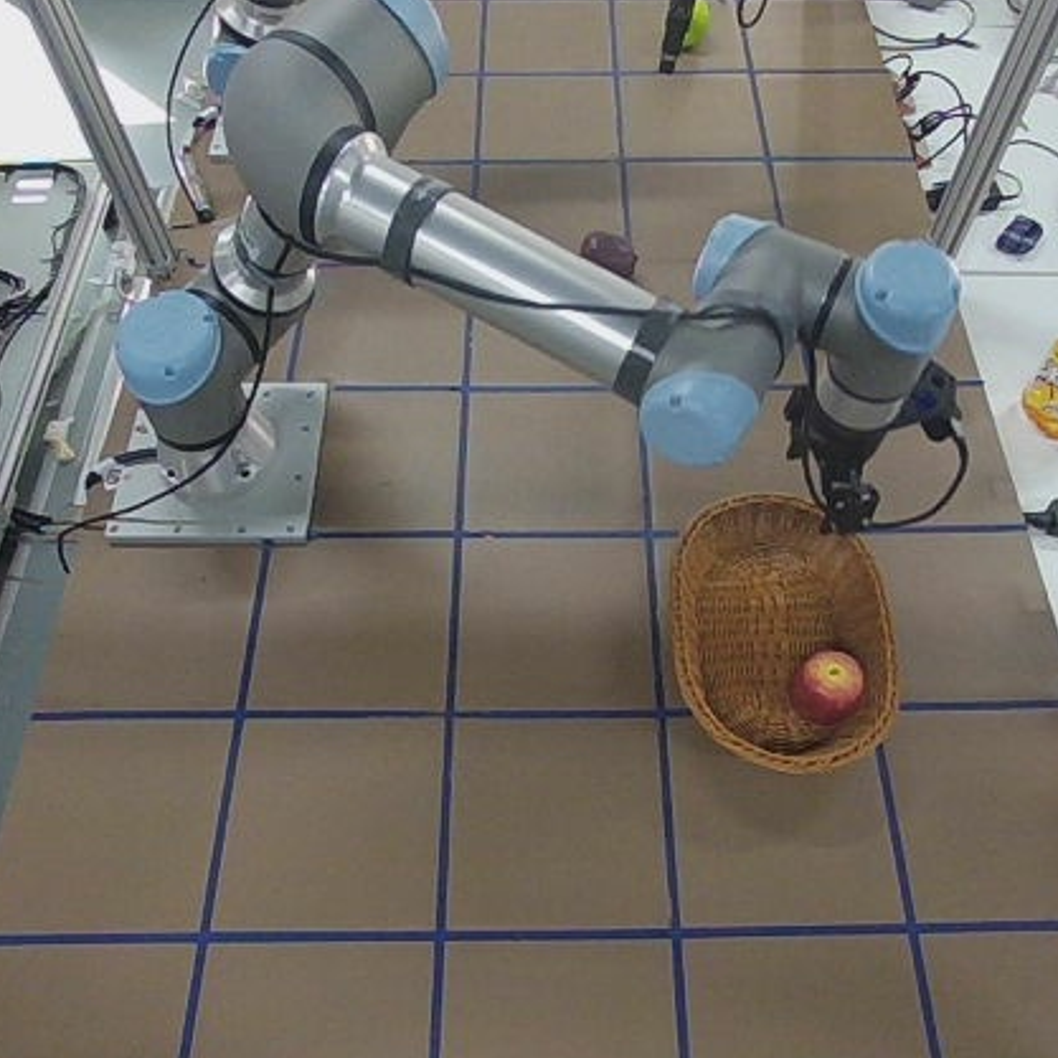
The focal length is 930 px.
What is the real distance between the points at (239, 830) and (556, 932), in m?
0.356
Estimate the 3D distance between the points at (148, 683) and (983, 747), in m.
0.953
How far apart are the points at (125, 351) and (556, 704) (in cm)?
61.7
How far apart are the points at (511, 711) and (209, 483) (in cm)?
48.2
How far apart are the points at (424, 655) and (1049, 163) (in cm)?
142.7
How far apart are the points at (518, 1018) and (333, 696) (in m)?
0.404
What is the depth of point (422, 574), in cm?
115.2
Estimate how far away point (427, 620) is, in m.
1.122
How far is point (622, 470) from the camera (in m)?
1.228
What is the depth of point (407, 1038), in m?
0.902
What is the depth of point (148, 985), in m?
0.925
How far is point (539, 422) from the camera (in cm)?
126.8
